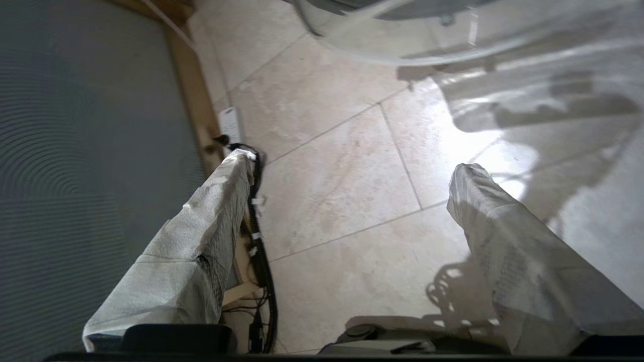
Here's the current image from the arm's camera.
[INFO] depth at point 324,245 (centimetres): 113.5
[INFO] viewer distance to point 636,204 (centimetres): 67.9
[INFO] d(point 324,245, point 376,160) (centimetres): 34.6
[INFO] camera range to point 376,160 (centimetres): 101.2
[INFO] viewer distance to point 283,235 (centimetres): 121.4
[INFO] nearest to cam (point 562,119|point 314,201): point 562,119
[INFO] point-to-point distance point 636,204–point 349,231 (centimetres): 69.9
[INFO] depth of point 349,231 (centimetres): 107.6
